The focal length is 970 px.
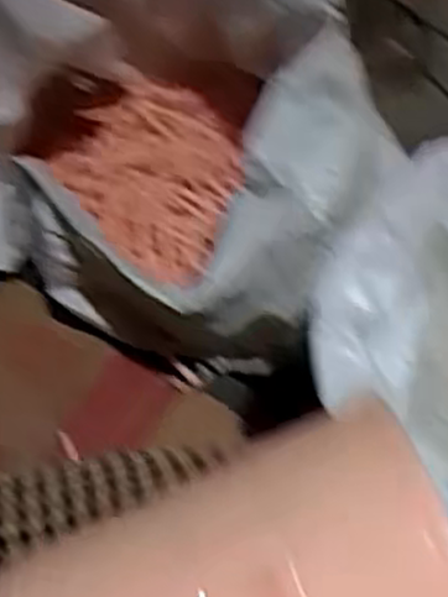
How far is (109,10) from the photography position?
1.05m

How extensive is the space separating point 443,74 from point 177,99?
1.789 ft

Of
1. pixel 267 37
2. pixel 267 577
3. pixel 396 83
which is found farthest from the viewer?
pixel 396 83

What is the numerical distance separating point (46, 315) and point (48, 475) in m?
0.56

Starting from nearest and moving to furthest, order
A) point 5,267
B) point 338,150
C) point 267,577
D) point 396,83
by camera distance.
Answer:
point 267,577 < point 338,150 < point 5,267 < point 396,83

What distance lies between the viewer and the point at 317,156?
34.52 inches

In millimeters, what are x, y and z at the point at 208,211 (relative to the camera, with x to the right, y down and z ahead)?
(-17, -97, 1112)

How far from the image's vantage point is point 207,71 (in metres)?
1.23

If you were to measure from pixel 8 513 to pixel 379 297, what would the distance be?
1.167ft

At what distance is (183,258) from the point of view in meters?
1.08

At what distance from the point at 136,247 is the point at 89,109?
179mm

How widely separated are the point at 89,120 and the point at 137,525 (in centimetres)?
83.9

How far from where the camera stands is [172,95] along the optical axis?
3.848 ft

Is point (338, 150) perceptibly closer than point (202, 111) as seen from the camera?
Yes

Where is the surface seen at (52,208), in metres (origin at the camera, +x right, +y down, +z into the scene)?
(-0.166, -0.087, 0.967)

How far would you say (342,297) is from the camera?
732 mm

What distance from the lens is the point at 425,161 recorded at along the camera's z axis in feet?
2.58

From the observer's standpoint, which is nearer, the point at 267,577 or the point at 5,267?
the point at 267,577

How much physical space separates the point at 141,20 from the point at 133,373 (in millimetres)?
370

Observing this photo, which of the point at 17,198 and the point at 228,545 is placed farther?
the point at 17,198

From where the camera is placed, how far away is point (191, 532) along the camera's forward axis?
379 millimetres

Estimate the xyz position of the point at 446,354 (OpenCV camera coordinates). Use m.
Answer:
(0.186, 0.046, 0.797)

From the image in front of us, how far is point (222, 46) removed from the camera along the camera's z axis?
3.395ft
